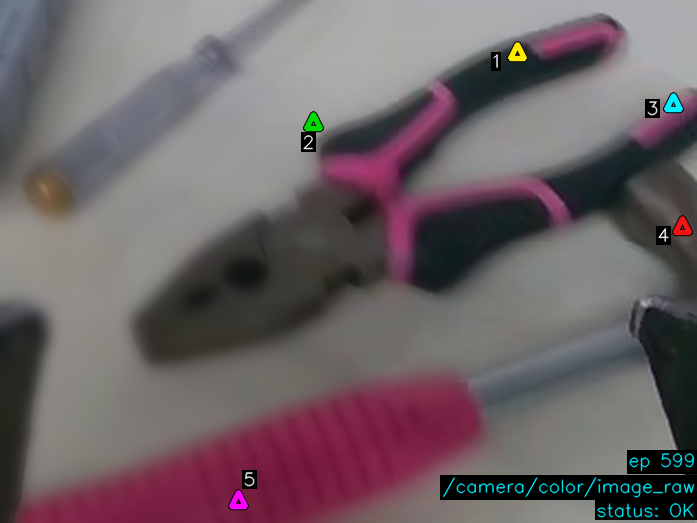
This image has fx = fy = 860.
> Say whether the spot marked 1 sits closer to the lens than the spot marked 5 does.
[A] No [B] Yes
A
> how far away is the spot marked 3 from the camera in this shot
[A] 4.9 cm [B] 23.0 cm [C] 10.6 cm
B
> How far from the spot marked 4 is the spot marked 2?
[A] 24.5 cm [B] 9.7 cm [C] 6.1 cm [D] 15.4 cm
B
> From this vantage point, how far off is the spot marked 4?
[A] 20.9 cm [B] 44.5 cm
A
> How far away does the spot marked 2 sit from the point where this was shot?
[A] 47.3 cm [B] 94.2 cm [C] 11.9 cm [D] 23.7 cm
D
